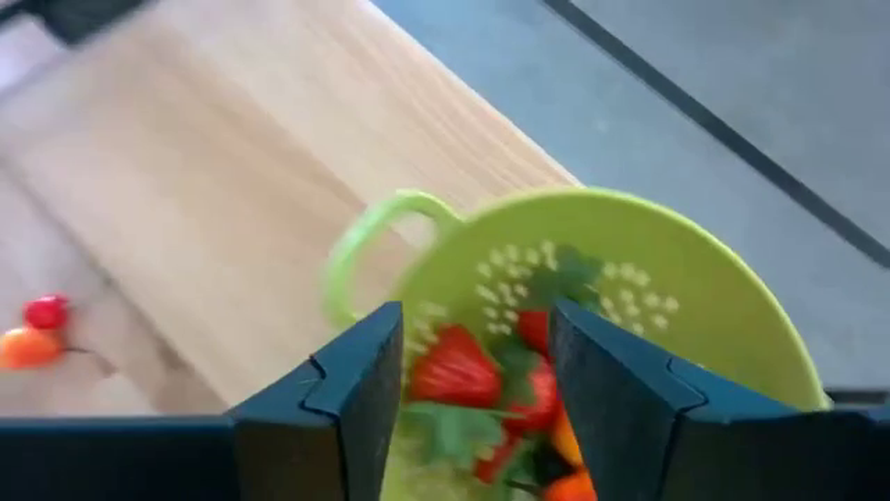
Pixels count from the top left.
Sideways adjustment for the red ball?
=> Measured sideways from the fingers, the position of the red ball is 290 millimeters to the left.
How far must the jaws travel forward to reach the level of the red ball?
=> The forward distance from the fingertips along the gripper's axis to the red ball is 183 millimeters.
